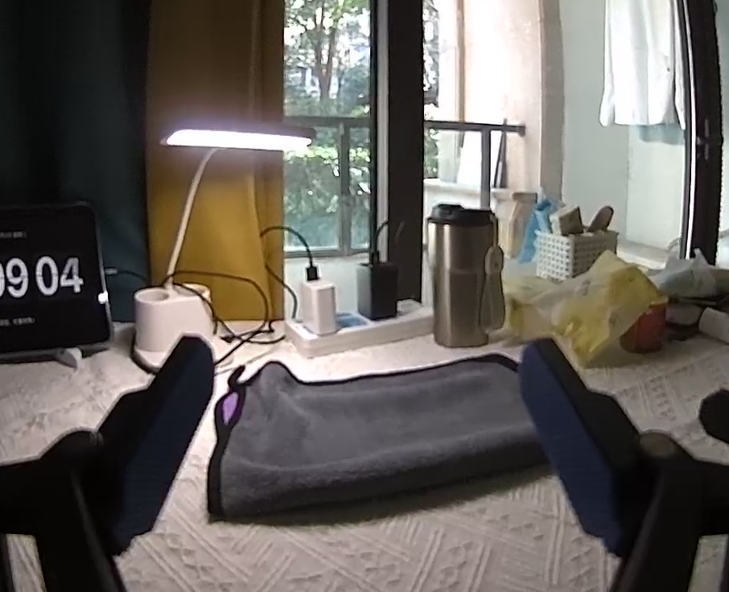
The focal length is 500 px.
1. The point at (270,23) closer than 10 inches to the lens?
no
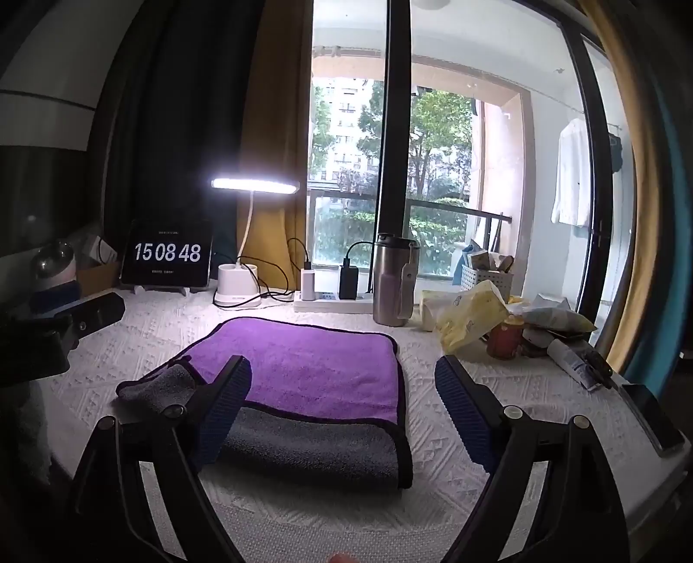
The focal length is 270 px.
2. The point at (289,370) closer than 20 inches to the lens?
yes
